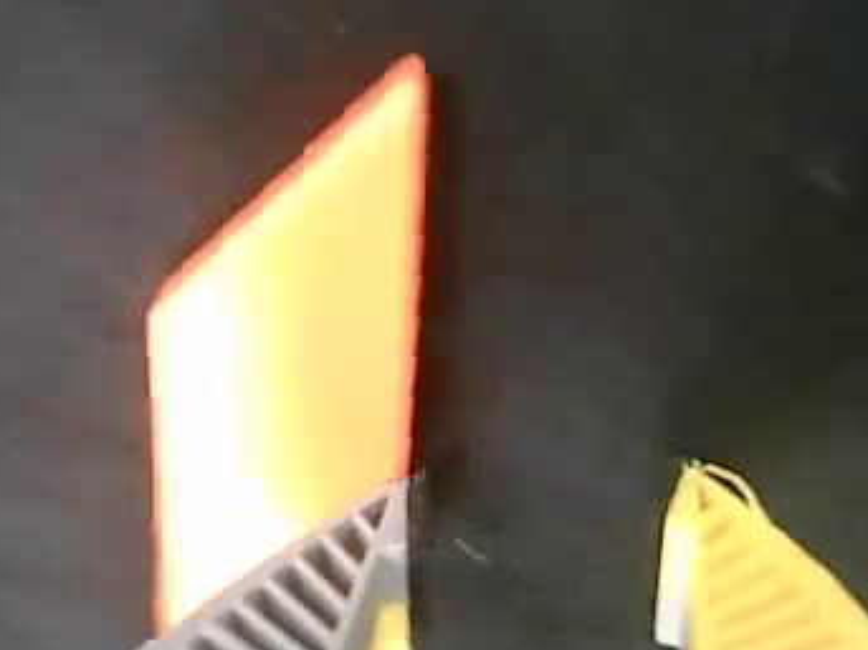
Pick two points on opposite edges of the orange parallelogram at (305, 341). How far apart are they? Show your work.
Physical size ≈ 3.0 cm
Edges: (147, 333), (419, 348)
Size in the image = √((419 − 147)² + (348 − 333)²) = 272 px
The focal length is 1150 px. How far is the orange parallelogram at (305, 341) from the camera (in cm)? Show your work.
Distance from the camera = focal length × physical size ÷ size in the image = 1150 × 3.0 ÷ 272 = 12.7 cm
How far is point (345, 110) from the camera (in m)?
0.117
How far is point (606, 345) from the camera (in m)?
0.131
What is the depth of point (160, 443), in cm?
13.5
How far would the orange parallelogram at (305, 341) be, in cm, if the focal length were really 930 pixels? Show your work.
Distance from the camera = focal length × physical size ÷ size in the image = 930 × 3.0 ÷ 272 = 10.3 cm
